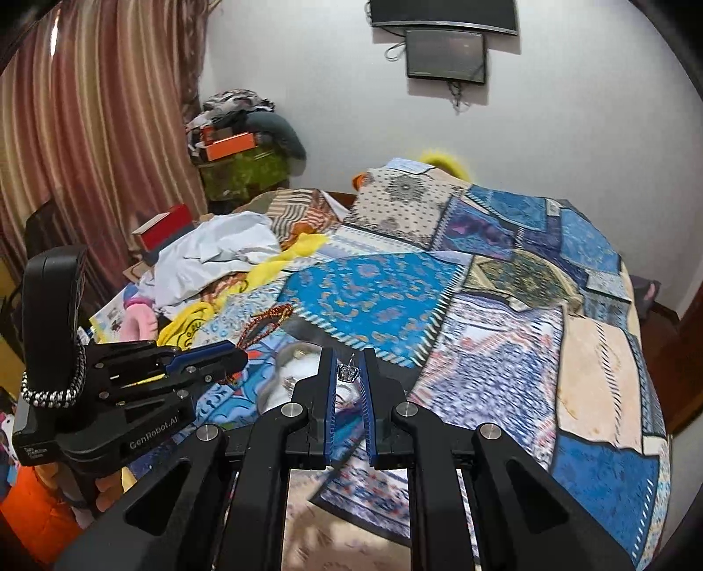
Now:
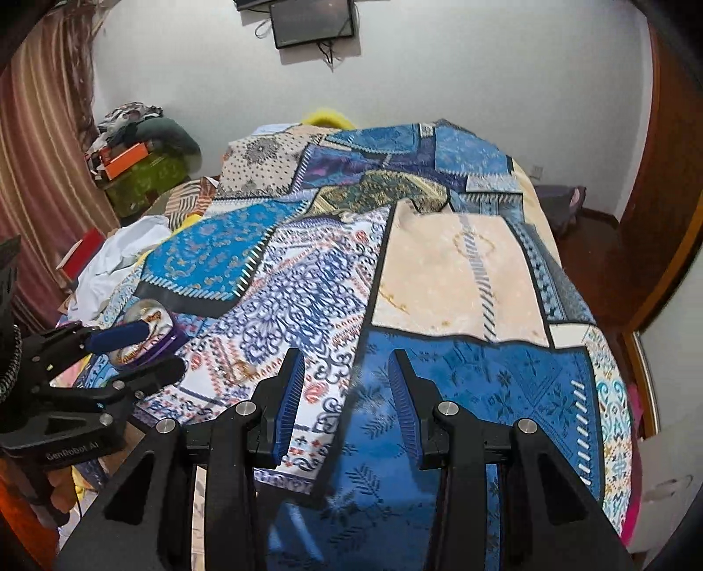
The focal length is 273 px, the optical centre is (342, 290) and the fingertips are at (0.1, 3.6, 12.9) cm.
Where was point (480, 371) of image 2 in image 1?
[610, 470]
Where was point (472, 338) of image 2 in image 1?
[610, 445]
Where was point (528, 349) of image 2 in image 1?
[633, 455]
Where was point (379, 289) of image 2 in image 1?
[558, 394]
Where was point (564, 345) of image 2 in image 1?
[648, 453]
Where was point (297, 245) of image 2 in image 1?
[476, 325]
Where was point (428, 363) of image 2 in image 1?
[588, 462]
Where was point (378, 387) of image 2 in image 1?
[563, 481]
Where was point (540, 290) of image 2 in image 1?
[643, 407]
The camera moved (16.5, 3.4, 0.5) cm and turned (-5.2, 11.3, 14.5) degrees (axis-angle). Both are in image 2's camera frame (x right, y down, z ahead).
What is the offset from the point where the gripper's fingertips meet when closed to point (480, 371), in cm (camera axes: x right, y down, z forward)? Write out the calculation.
Same point in image 1: (610, 470)
Lens distortion: too large to triangulate
Depth by eye ≈ 17.0 cm
Right of the camera ≈ 9.8 cm
Down from the camera ≈ 5.8 cm
Offset = (right, down, depth) - fingertips = (9.8, 5.8, 17.0) - (0.1, 3.6, 12.9) = (9.7, 2.2, 4.1) cm
Between the fingers? no
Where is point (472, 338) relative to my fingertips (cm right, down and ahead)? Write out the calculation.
Same point in image 1: (610, 445)
Lens distortion: too large to triangulate
Depth by eye ≈ 19.2 cm
Right of the camera ≈ 10.1 cm
Down from the camera ≈ 3.7 cm
Offset = (right, down, depth) - fingertips = (10.1, 3.7, 19.2) - (0.1, 3.6, 12.9) = (10.0, 0.1, 6.3) cm
Between the fingers? no
